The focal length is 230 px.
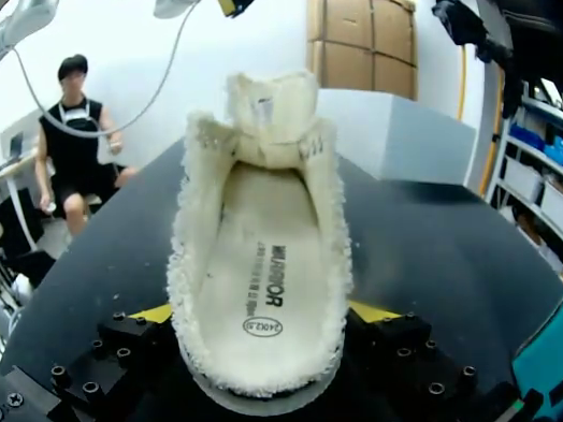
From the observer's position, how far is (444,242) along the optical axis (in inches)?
8.02

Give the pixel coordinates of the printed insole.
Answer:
[263, 281]

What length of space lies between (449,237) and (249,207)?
0.750 feet

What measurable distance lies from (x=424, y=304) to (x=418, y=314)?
13 mm

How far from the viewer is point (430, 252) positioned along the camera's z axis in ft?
0.61

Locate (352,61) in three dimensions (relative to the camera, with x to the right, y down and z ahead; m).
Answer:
(0.474, -0.967, 1.190)

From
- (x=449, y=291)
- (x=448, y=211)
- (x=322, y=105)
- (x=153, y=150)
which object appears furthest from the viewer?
(x=153, y=150)

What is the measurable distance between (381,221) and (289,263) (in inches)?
6.02

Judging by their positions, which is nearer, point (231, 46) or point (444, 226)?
point (444, 226)

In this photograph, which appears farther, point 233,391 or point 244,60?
point 244,60

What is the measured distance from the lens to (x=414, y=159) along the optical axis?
34.8cm

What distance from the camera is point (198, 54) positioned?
1133 millimetres

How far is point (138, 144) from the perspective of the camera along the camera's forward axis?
1.35 meters

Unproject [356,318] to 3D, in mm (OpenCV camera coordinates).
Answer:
(33, 46, 87)

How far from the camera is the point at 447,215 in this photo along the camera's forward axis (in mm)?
264

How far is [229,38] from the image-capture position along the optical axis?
111.6 centimetres

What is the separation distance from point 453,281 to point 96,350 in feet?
0.79

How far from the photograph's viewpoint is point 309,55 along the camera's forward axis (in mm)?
1212
